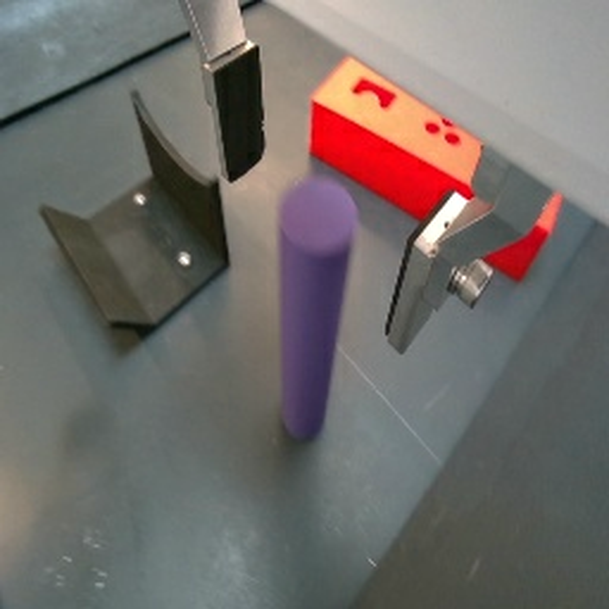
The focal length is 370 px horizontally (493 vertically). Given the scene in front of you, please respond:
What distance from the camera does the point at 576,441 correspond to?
20.7 centimetres

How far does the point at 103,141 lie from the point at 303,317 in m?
0.348

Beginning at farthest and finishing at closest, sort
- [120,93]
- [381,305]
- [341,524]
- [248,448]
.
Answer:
[120,93] > [381,305] > [248,448] > [341,524]

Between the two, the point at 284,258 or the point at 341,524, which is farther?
the point at 341,524

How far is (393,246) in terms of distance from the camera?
34.7cm

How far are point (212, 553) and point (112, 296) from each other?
0.160 m

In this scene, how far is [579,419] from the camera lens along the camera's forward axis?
0.706 feet

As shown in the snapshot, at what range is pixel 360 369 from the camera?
29.0cm

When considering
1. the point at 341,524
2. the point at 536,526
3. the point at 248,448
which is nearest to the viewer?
the point at 536,526

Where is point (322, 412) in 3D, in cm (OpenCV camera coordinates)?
(1.6, 5.4, 24.6)

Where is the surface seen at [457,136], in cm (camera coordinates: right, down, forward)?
(14.9, -11.7, 34.3)

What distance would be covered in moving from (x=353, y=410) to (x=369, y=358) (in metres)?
0.037

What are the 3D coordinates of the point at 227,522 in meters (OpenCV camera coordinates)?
(-0.046, 0.106, 0.239)

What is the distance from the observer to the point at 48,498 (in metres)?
0.242

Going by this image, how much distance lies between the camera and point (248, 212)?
1.186 ft

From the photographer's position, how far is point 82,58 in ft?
1.454

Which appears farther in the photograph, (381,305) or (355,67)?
(355,67)

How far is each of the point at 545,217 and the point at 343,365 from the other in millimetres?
187

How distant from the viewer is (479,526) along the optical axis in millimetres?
203

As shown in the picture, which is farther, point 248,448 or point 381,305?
point 381,305

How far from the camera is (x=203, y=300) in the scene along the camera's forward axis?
1.031 feet

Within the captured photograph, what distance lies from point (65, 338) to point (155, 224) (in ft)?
0.344

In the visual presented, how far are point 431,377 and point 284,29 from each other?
42.7 cm
